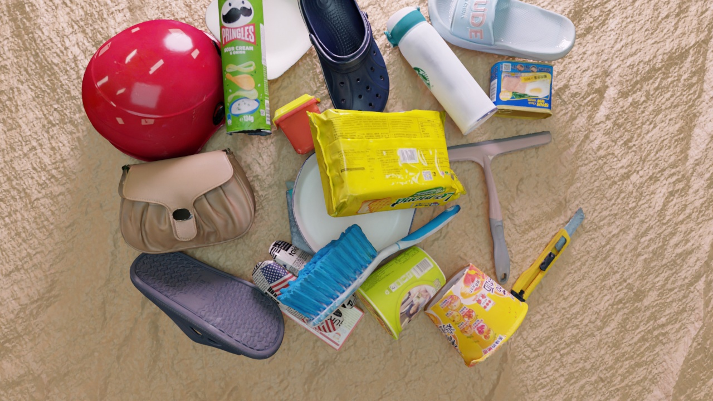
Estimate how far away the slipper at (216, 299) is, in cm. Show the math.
Opposite edges: (130, 271), (282, 339)
Physical size across the view ≈ 26.5 cm
Apparent size = √((282 - 130)² + (339 - 271)²) = 167 px
Focal length ≈ 510 px
Depth = focal length · physical size / apparent size = 510 · 26.5 / 167 = 80.9 cm
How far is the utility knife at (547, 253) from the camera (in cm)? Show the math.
Opposite edges: (582, 209), (515, 297)
Physical size across the view ≈ 18.9 cm
Apparent size = √((582 - 515)² + (297 - 209)²) = 111 px
Depth = focal length · physical size / apparent size = 510 · 18.9 / 111 = 86.8 cm
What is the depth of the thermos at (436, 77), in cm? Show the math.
Opposite edges: (394, 13), (482, 123)
Physical size across the view ≈ 22.7 cm
Apparent size = √((482 - 394)² + (123 - 13)²) = 141 px
Depth = focal length · physical size / apparent size = 510 · 22.7 / 141 = 82.1 cm
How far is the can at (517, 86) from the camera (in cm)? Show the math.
Opposite edges: (489, 90), (552, 90)
Physical size across the view ≈ 10.4 cm
Apparent size = 552 - 489 = 63 px
Depth = focal length · physical size / apparent size = 510 · 10.4 / 63 = 84.2 cm
